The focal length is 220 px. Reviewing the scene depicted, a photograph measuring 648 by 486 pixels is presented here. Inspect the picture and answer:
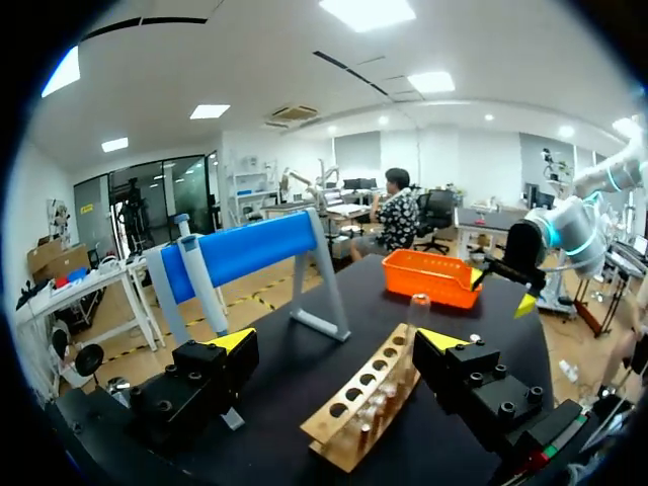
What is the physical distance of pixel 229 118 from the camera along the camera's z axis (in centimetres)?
322.5

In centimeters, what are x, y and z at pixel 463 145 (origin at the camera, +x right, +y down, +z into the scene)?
(294.5, -249.1, 384.0)

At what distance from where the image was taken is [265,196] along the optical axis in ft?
15.68

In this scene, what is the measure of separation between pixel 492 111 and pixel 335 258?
3.86 meters

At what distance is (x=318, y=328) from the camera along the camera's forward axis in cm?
46.7

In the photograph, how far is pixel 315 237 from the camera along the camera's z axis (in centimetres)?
39.2

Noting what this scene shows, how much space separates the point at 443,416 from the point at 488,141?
211.73 inches

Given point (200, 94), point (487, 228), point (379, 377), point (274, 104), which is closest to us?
point (379, 377)

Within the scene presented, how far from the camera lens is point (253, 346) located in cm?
9.4

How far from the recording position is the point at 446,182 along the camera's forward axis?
438.4 cm

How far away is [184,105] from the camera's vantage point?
207.7 cm

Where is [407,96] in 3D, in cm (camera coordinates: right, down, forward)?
(124.2, -268.8, 280.5)

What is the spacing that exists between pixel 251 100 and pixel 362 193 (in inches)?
139.45

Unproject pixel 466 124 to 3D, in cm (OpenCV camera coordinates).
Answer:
(291.7, -288.2, 347.2)

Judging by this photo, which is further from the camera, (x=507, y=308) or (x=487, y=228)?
(x=487, y=228)

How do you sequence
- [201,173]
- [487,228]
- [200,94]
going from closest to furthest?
[487,228], [200,94], [201,173]

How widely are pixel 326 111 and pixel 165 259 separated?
4.57m

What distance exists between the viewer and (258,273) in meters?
2.68

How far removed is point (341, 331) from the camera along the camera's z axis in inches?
16.96

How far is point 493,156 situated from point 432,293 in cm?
498.1

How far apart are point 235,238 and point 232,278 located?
56mm

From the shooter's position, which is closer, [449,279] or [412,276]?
[449,279]

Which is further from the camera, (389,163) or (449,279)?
(389,163)
